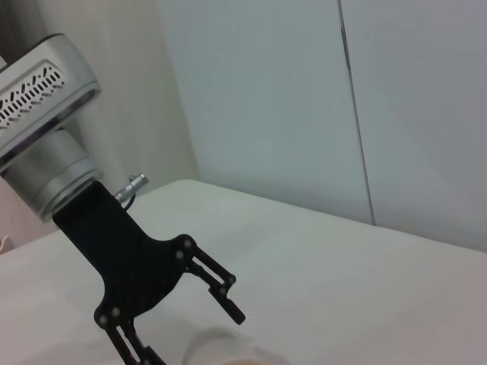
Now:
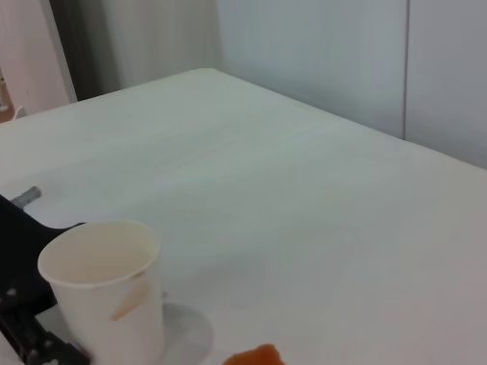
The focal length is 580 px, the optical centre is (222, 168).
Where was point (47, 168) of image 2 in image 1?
[42, 295]
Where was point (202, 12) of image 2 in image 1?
[175, 127]
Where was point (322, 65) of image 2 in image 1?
[289, 166]
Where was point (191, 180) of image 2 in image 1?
[181, 288]
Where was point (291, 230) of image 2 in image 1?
[280, 325]
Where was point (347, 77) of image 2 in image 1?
[313, 174]
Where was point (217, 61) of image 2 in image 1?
[194, 172]
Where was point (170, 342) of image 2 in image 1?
out of view
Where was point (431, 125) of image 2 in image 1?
[395, 209]
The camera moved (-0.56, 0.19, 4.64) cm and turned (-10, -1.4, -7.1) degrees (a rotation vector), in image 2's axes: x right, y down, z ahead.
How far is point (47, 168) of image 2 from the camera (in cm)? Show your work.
Match in image 1: (42, 295)
Lens distortion: small
With the camera's turn undone = (42, 295) rotated by (10, 1.4, 7.1) degrees = (53, 170)
Disparity in x = 53 − 47 = 6 px, too small to triangulate
Depth ≈ 67.6 cm
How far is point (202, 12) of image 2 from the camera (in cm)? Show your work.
Match in image 1: (175, 127)
Lens distortion: small
With the camera's turn undone = (175, 127) rotated by (10, 1.4, 7.1) degrees = (200, 18)
Disparity in y = 18 − 12 = 6 px, too small to triangulate
Depth ≈ 119.8 cm
